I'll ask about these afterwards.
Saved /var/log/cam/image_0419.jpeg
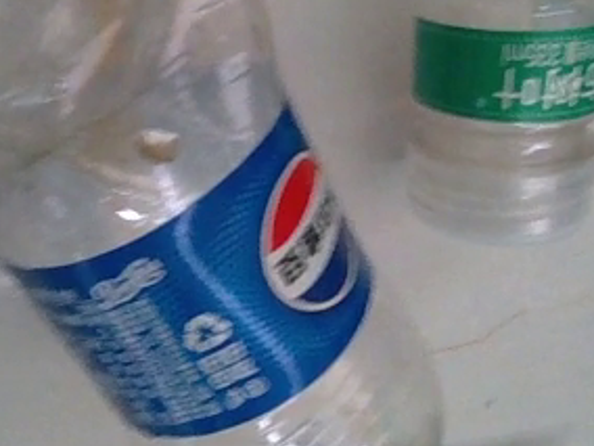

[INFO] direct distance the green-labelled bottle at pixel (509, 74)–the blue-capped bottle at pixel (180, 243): 0.082 metres
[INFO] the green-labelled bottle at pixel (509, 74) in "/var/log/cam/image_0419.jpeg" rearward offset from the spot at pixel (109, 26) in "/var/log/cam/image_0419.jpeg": 0.059 metres
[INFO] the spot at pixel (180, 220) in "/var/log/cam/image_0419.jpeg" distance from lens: 0.120 metres
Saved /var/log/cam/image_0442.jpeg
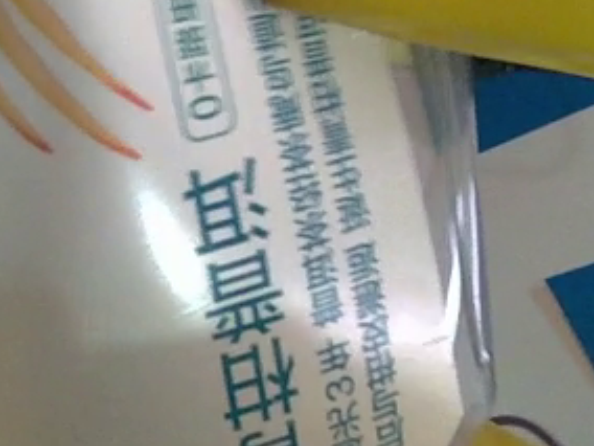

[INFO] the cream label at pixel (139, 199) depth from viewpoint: 0.063 metres
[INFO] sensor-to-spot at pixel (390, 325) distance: 0.075 metres
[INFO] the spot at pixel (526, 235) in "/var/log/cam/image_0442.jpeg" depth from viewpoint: 0.723 metres
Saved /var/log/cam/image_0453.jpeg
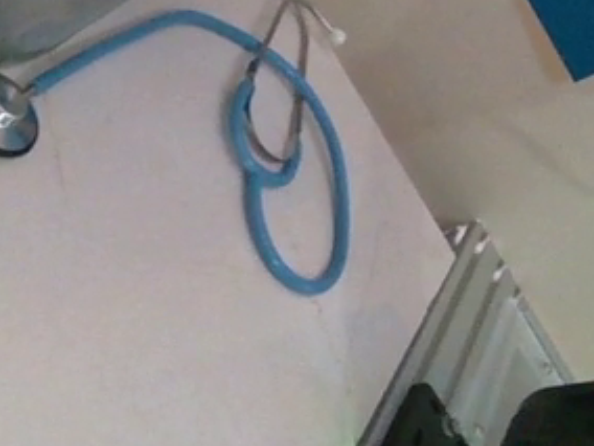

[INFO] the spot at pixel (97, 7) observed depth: 0.363 metres
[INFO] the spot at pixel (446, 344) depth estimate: 0.622 metres
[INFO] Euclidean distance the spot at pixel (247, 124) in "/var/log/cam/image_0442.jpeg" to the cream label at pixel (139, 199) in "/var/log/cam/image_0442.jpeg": 0.011 metres
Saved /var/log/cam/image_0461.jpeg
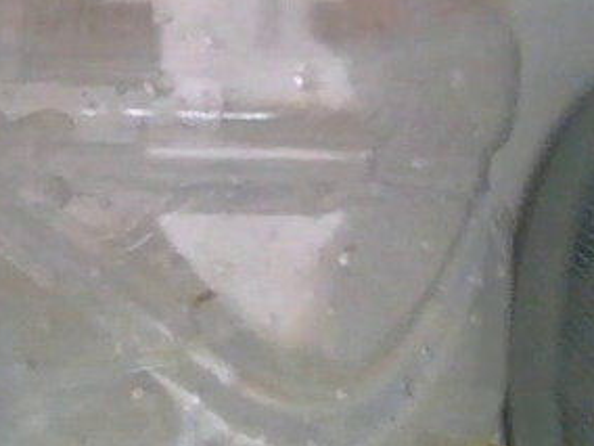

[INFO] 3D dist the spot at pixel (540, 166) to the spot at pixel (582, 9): 0.061 metres
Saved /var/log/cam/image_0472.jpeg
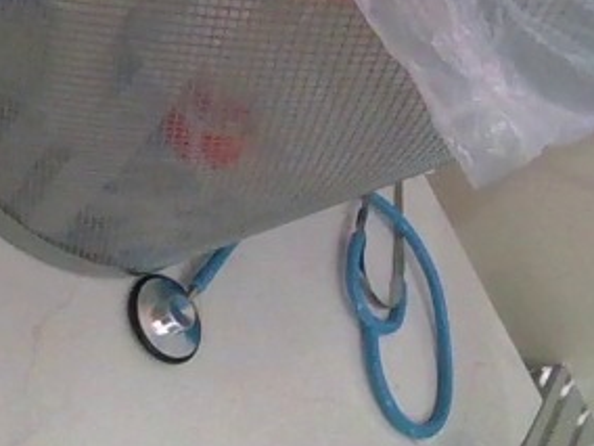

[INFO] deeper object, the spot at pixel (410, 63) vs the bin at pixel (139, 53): the bin at pixel (139, 53)
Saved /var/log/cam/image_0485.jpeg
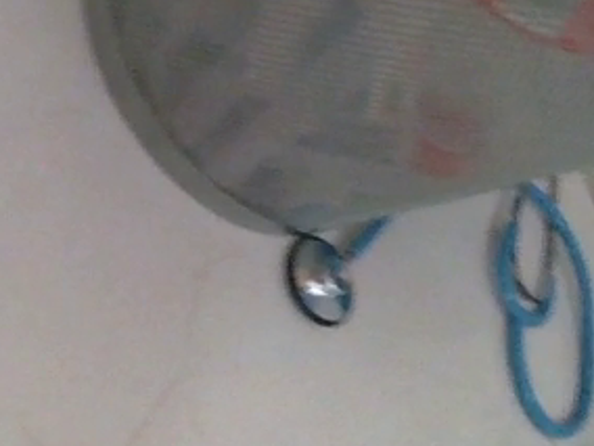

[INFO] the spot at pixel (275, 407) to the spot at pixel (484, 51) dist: 0.190 metres
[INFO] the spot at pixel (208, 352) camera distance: 0.357 metres
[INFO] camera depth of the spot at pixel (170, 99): 0.337 metres
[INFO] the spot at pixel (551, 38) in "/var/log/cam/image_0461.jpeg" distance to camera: 0.279 metres
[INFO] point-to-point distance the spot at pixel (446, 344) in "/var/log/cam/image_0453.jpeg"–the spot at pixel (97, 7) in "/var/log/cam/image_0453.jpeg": 0.375 metres
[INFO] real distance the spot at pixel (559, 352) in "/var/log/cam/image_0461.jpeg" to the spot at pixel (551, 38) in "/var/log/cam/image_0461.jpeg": 0.102 metres
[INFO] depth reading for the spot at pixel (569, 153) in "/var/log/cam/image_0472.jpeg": 0.702 metres
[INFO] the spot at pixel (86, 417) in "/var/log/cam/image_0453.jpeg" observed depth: 0.353 metres
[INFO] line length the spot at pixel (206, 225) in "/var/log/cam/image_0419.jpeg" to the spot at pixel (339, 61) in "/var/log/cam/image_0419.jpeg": 0.084 metres
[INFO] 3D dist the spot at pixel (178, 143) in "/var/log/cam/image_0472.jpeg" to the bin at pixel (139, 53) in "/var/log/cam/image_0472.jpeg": 0.037 metres
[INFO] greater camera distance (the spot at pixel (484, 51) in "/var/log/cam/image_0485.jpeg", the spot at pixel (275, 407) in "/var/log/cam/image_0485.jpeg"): the spot at pixel (275, 407) in "/var/log/cam/image_0485.jpeg"
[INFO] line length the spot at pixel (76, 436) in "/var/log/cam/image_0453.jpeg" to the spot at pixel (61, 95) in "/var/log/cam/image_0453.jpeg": 0.167 metres
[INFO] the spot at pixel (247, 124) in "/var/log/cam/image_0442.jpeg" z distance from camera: 0.066 metres
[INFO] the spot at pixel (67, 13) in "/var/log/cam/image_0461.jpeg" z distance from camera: 0.114 metres
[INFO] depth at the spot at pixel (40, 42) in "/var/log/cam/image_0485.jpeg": 0.332 metres
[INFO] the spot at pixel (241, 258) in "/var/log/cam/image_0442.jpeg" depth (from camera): 0.067 metres
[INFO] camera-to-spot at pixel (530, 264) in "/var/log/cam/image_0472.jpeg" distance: 0.752 metres
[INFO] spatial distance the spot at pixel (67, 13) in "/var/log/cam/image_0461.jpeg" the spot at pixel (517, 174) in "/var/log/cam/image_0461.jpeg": 0.183 metres
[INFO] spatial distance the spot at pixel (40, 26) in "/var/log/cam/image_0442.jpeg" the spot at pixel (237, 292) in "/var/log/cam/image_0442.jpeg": 0.026 metres
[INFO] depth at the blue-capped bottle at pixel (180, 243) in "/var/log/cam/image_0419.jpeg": 0.121 metres
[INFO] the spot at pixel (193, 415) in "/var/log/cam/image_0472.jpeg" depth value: 0.405 metres
